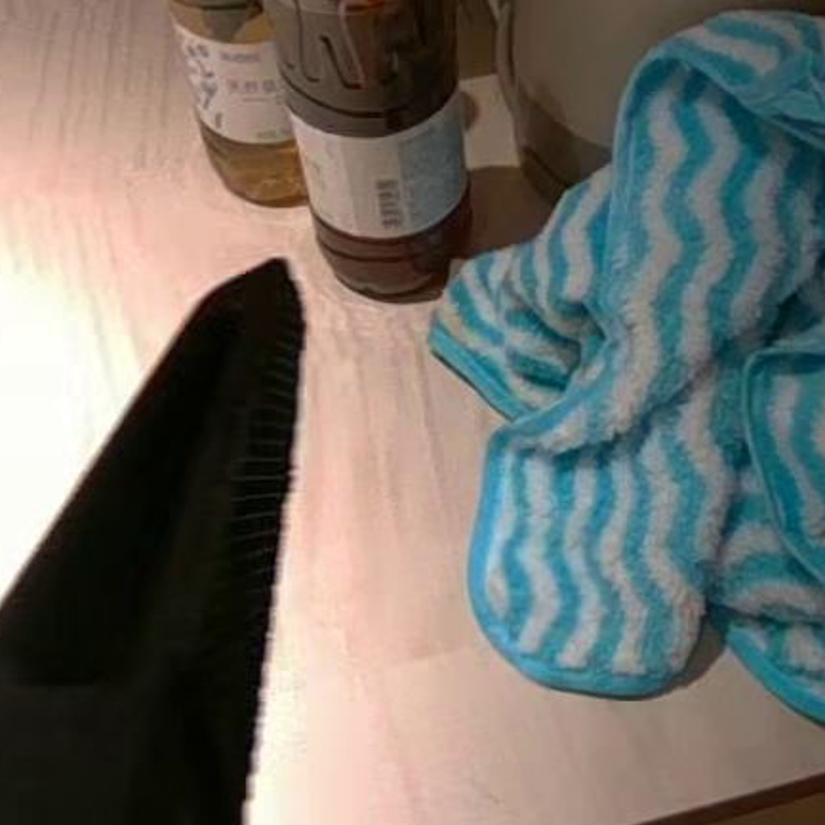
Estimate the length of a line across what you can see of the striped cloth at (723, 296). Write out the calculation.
Actual span ≈ 22.3 cm
Edge pixels: (637, 694), (786, 13)
Span in the image = √((786 - 637)² + (694 - 13)²) = 697 px
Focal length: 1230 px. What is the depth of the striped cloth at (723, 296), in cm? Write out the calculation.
Depth = focal length · actual span / span in the image = 1230 · 22.3 / 697 = 39.4 cm
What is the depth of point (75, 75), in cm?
61.6
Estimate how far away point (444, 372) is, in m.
0.491
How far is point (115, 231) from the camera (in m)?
0.547
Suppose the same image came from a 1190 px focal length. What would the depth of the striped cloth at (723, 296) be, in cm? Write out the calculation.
Depth = focal length · actual span / span in the image = 1190 · 22.3 / 697 = 38.1 cm
